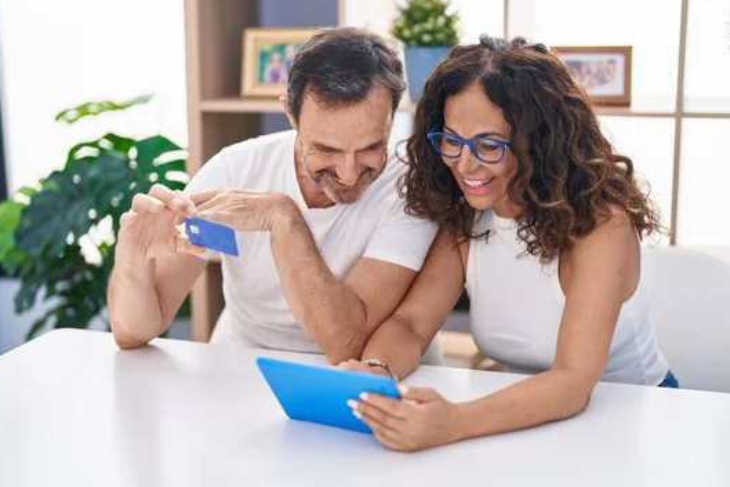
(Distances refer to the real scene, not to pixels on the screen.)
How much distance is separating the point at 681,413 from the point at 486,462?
1.14ft

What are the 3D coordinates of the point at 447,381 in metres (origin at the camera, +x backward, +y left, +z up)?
(-1.56, -0.14, -0.23)

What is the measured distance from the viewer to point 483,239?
180 centimetres

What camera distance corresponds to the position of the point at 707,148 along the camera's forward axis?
2.74 metres

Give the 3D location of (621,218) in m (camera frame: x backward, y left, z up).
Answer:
(-1.61, -0.44, 0.04)

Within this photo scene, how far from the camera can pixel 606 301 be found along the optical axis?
153cm

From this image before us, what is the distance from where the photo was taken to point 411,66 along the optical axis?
2520 mm

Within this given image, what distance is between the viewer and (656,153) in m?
2.81

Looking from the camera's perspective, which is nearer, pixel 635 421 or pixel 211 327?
pixel 635 421

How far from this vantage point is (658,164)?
9.21ft

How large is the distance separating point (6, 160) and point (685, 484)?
118 inches

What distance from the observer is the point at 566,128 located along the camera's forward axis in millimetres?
1610

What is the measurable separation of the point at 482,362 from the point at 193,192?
0.90 metres

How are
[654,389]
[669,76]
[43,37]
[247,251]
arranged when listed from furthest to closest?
[43,37]
[669,76]
[247,251]
[654,389]

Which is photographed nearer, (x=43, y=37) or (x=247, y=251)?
(x=247, y=251)

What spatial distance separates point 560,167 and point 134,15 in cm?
223

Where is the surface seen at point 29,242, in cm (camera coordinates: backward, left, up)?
(-288, 103, 0)

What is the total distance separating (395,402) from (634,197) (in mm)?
626

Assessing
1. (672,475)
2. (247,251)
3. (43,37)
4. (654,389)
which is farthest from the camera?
(43,37)

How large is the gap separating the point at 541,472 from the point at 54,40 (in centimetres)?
284

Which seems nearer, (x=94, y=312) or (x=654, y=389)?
(x=654, y=389)

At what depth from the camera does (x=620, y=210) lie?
63.7 inches

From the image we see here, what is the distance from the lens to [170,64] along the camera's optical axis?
3393 mm
